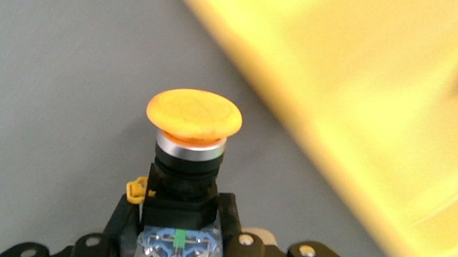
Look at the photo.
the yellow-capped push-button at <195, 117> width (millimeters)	37
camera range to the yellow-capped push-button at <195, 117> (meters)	0.14
